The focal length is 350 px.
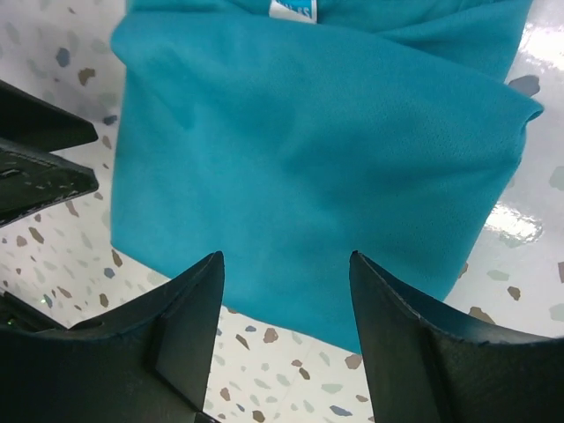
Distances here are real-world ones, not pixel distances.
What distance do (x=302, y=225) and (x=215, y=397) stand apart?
0.274 metres

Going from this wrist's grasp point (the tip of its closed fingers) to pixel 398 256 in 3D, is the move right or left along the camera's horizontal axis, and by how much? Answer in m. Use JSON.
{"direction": "right", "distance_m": 0.056}

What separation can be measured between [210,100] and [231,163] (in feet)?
0.119

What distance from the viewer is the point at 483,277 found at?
208 mm

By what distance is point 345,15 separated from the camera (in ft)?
0.563

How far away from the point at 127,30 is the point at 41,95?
0.477 feet

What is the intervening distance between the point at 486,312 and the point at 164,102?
23.5 centimetres

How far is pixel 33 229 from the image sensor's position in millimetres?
360

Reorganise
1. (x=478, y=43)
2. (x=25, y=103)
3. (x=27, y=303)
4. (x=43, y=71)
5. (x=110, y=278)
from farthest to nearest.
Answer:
(x=27, y=303) > (x=110, y=278) > (x=43, y=71) > (x=25, y=103) > (x=478, y=43)

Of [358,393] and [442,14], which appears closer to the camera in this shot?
[442,14]

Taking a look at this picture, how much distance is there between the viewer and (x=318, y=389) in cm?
30.4

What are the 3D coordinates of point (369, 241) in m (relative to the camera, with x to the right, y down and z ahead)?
(0.041, 0.012, 0.176)

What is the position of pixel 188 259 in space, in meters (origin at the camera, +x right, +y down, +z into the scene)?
(-0.069, 0.029, 0.235)

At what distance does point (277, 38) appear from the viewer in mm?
154

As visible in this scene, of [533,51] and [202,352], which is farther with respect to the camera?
[533,51]

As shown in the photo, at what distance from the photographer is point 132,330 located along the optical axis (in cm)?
6.6

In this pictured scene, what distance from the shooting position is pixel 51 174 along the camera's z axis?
178mm

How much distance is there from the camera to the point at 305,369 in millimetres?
300

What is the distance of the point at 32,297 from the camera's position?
42.6cm

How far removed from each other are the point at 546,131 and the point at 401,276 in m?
0.099

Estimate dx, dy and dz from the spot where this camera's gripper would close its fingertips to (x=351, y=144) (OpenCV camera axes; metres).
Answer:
(0.030, -0.051, 0.009)

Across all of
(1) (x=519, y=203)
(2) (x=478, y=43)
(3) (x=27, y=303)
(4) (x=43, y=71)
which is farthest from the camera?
(3) (x=27, y=303)

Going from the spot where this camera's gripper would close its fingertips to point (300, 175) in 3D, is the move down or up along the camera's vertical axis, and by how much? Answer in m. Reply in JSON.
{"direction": "up", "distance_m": 0.040}

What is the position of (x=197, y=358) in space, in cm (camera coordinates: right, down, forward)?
(-2.8, 4.3, 10.5)

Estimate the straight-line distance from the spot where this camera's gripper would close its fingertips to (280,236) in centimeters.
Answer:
5.6

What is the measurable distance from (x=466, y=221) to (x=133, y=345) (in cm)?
13.8

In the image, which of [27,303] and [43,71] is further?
[27,303]
